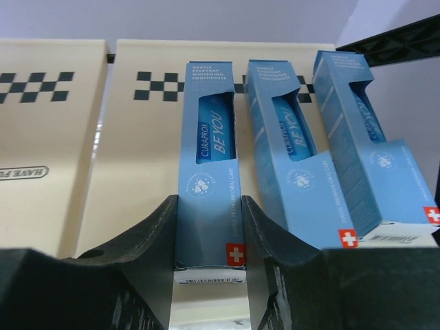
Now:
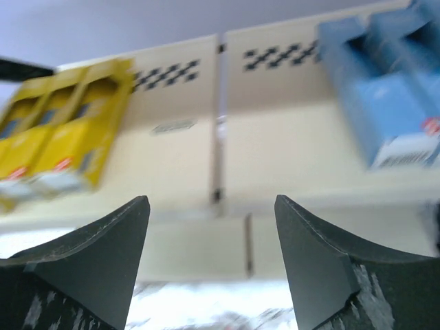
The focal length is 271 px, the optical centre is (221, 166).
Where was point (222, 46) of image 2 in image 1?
[112, 56]
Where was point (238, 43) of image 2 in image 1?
[130, 58]
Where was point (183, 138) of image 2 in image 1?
[30, 192]
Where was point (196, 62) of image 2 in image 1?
[71, 75]
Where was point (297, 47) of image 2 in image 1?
hidden
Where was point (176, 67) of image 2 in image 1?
[41, 76]
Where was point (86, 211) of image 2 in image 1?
out of view
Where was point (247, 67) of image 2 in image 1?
[139, 94]
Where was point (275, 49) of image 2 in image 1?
[176, 77]
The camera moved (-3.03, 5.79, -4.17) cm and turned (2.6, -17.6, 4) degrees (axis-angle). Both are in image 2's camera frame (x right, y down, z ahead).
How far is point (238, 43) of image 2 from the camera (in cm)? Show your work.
Same point in image 1: (130, 58)
Lens distortion: small
Without the rotation = (130, 58) rotated by (-2.6, 17.6, -4) degrees = (211, 81)
Disparity in y = 81 − 43 = 38 px
Pixels from centre = 81 − 166 = -85 px
Depth = (focal length × move down − pixels from centre × move ahead) / disparity = (271 × 5.79 − (-85) × (-4.17)) / 38 = (1569.09 − 354.45) / 38 = 1214.64 / 38 = 32.0 cm
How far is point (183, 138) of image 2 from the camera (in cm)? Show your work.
Same point in image 1: (30, 192)
Lens distortion: small
Without the rotation = (30, 192) rotated by (-2.6, 17.6, -4) degrees = (137, 209)
Disparity in y = 209 − 138 = 71 px
Pixels from centre = 209 − 166 = 43 px
Depth = (focal length × move down − pixels from centre × move ahead) / disparity = (271 × 5.79 − 43 × (-4.17)) / 71 = (1569.09 − (-179.31)) / 71 = 1748.4 / 71 = 24.6 cm
